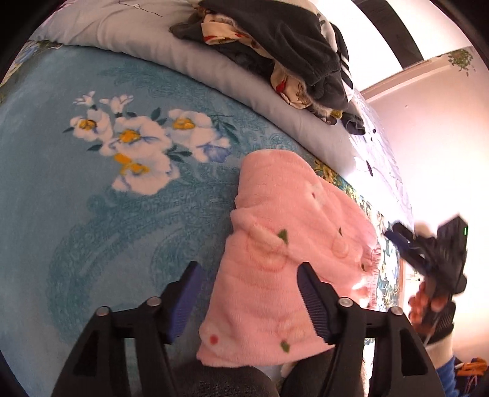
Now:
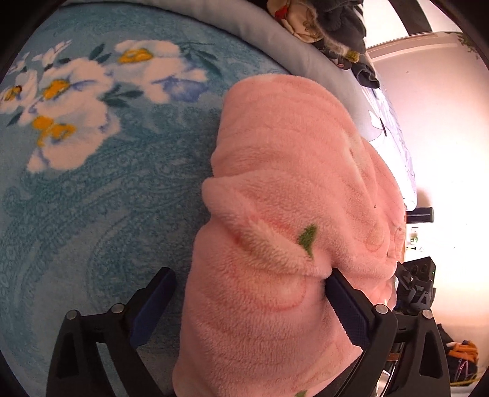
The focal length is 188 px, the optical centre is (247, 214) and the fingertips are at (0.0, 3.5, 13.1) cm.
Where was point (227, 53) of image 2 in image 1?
[242, 124]
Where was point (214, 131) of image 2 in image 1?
[235, 182]
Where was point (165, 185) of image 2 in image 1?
[206, 213]
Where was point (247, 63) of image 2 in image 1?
[256, 130]
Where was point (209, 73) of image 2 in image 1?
[231, 141]
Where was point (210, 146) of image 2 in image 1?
[232, 192]
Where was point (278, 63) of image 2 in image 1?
[278, 127]
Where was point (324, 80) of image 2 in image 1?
[312, 139]
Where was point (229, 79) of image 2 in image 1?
[244, 145]
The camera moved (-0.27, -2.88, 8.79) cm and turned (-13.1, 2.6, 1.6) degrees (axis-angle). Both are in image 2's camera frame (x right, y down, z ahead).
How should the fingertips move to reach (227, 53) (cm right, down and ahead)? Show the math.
Same point in image 1: (242, 124)
Lens distortion: too large to triangulate
Depth by eye: about 14.6 cm
Right of the camera: about -2.2 cm
Down from the camera: about -17.3 cm
Offset = (right, down, depth) - fingertips = (-2.2, -17.3, 14.6) - (0.0, 3.5, 13.1) = (-2.2, -20.8, 1.5) cm
Would closing now pinch that exact spot? no
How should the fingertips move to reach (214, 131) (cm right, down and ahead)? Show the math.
Same point in image 1: (235, 182)
Lens distortion: too large to triangulate
Depth by eye: about 13.7 cm
Right of the camera: about -2.6 cm
Down from the camera: about -6.6 cm
Offset = (right, down, depth) - fingertips = (-2.6, -6.6, 13.7) - (0.0, 3.5, 13.1) = (-2.6, -10.1, 0.6) cm
Would closing now pinch that exact spot? no
